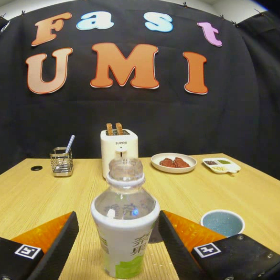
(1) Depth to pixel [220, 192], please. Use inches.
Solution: about 15.6 inches
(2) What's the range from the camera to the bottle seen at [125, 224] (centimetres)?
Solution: about 9.8 centimetres
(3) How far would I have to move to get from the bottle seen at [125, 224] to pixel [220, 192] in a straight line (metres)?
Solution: about 0.403 metres
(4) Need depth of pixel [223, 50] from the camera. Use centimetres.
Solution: about 80.0 centimetres
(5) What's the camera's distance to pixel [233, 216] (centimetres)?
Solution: about 17.6 centimetres
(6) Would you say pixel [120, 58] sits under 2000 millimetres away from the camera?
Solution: yes
